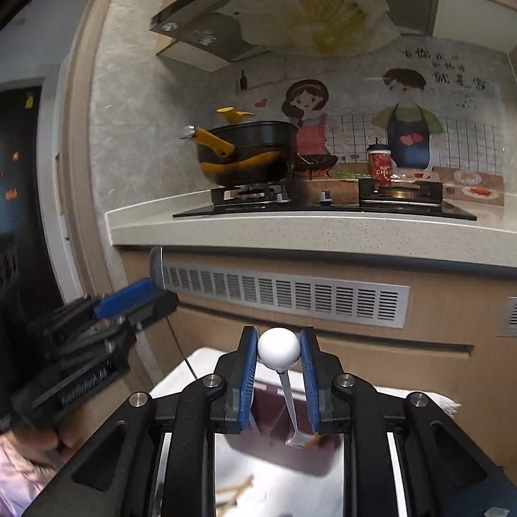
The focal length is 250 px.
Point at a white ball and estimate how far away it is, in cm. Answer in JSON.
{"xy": [278, 345], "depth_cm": 10.8}
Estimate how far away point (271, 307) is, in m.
0.478
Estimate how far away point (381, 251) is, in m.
0.328
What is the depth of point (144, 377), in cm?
76.4
